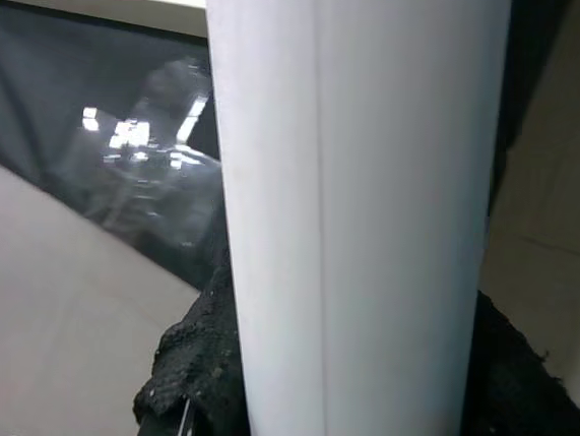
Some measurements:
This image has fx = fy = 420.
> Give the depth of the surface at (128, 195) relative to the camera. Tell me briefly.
0.320 metres.
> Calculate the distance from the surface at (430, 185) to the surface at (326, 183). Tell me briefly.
I get 0.013 metres.
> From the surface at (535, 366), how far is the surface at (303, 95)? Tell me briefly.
Best guess: 0.052 metres.
